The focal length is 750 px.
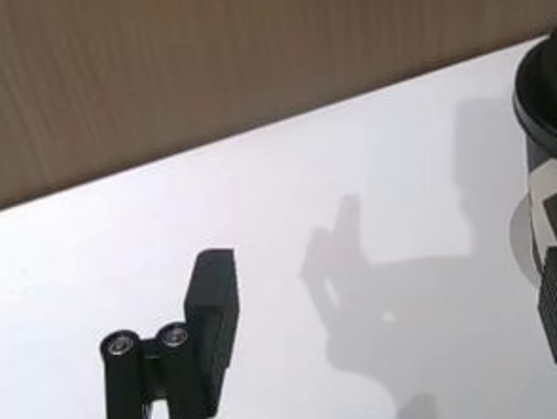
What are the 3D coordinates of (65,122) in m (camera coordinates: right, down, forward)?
(-0.103, -0.043, 0.375)

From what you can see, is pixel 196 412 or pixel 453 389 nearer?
pixel 196 412

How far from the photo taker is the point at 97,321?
0.323 meters

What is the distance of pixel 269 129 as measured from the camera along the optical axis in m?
0.409

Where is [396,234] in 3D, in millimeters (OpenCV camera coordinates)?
(54, 11, 337)

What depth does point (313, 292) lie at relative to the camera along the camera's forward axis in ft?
1.044

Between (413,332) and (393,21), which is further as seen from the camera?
(393,21)

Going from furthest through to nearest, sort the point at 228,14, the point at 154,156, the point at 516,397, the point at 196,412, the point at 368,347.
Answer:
the point at 154,156, the point at 228,14, the point at 368,347, the point at 516,397, the point at 196,412

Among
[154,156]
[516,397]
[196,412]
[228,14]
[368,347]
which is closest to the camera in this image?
[196,412]

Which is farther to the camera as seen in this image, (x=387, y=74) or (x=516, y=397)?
(x=387, y=74)

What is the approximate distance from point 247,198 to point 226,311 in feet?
0.653

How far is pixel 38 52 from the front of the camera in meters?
0.348

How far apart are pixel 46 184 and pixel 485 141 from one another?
0.225m

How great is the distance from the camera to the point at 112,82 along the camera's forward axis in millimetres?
371

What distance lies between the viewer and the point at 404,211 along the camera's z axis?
13.70 inches

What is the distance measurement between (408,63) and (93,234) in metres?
0.199

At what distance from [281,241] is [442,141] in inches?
4.11

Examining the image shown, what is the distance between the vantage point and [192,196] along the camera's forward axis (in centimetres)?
37.5

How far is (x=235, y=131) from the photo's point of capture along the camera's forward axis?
1.365 feet

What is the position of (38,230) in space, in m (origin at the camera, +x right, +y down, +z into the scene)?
(-0.112, 0.009, 0.370)

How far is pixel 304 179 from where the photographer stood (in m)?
0.373

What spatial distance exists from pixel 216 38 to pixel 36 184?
4.58 inches

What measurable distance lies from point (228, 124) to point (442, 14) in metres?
0.138
